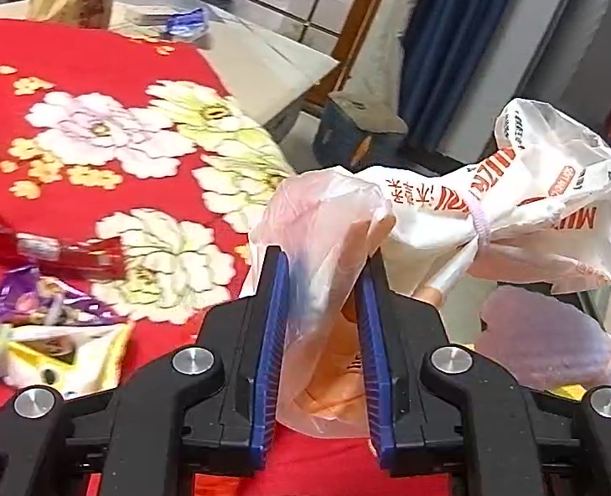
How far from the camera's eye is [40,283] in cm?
26.4

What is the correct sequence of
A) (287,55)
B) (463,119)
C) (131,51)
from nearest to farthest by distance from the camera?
(131,51), (287,55), (463,119)

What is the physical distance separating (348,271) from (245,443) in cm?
4.4

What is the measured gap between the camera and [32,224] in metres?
0.332

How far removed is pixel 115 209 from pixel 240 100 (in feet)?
2.365

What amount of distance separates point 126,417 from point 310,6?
2.474 m

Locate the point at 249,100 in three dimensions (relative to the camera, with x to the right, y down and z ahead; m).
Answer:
(-0.121, -0.310, 1.062)

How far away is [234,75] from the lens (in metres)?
1.145

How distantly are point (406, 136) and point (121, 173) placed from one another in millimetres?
1684

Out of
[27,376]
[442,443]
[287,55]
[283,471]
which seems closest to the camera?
[442,443]

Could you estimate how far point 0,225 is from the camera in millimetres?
295

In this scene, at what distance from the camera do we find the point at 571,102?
161.0cm

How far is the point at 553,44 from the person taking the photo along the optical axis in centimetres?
159.1

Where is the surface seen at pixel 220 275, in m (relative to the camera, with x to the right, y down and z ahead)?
(-0.063, 0.021, 0.381)

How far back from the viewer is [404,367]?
0.267 ft

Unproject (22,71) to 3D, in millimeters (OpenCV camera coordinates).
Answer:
(-315, -179, 483)

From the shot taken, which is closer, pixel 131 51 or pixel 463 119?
pixel 131 51

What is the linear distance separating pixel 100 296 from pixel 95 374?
0.083 m

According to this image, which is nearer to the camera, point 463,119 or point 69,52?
point 69,52

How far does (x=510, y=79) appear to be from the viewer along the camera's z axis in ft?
6.567

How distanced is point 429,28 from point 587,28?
2.058 ft

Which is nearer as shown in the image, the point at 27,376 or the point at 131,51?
the point at 27,376

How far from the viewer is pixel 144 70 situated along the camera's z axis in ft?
1.970
